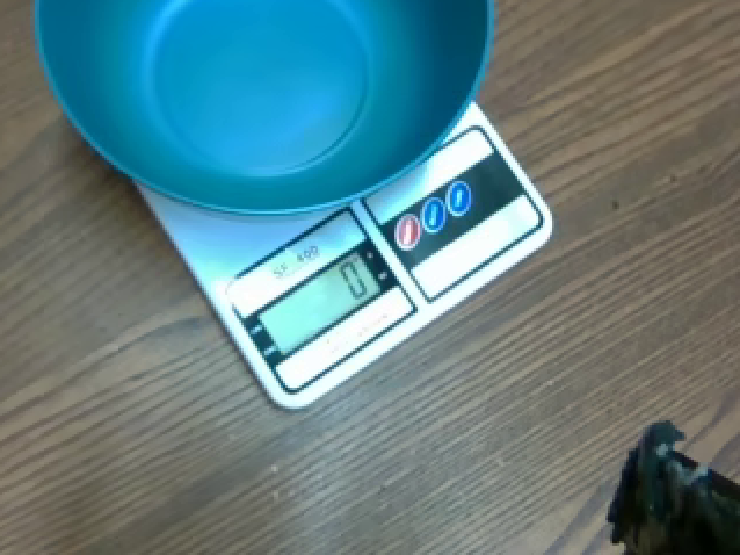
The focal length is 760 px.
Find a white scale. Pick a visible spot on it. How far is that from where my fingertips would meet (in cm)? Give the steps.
Where the fingertips would meet: pixel (261, 479), depth ≈ 9.5 cm
White scale: pixel (325, 282), depth ≈ 32.9 cm
Ahead = object depth - fingertip depth = 32.9 - 9.5 = 23.4 cm
Right of the fingertips ≈ 2.6 cm
Down from the fingertips ≈ -0.4 cm
Distance = √(ahead² + right² + down²) = √(23.4² + 2.6² + (-0.4)²) = 23.5 cm
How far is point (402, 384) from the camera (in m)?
0.336
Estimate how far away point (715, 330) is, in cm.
34.5
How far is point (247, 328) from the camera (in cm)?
32.3
